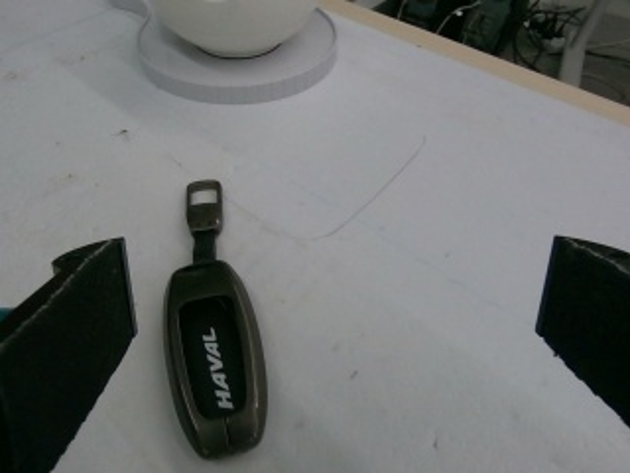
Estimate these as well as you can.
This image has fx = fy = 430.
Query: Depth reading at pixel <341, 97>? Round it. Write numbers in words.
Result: Thirty-three centimetres.
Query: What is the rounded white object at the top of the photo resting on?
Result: It is resting on a flat, round, light grey base.
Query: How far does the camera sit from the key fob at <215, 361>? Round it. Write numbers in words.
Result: Seventeen centimetres.
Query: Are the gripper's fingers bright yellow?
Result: No, they're black.
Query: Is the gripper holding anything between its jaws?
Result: No, the gripper's jaws are open and not gripping anything.
